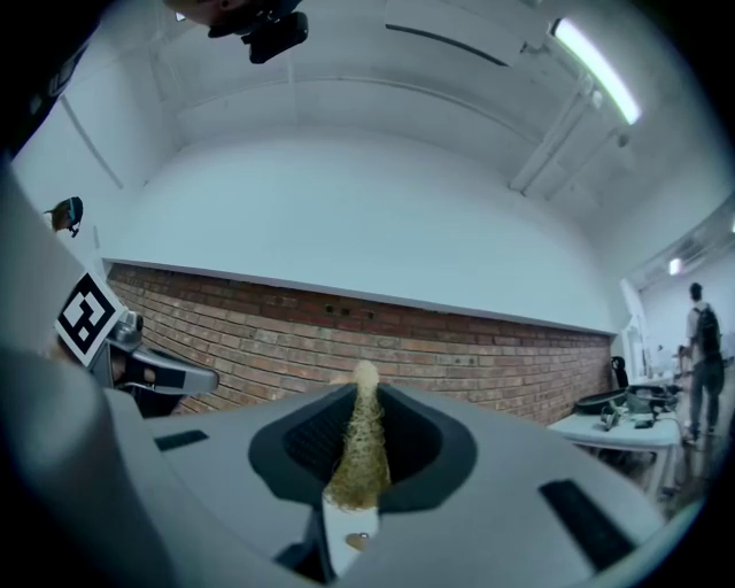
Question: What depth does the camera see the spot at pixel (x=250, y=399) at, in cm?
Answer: Around 59.8 centimeters.

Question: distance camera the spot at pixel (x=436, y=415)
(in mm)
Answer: Around 64 millimeters.

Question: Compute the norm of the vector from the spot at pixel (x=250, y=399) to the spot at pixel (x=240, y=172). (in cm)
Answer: Around 141.0 centimeters.

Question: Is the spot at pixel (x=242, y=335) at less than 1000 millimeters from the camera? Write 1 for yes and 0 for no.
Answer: 1

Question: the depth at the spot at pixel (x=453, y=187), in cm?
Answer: Around 106.5 centimeters.

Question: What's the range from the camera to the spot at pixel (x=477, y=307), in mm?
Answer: Around 732 millimeters.

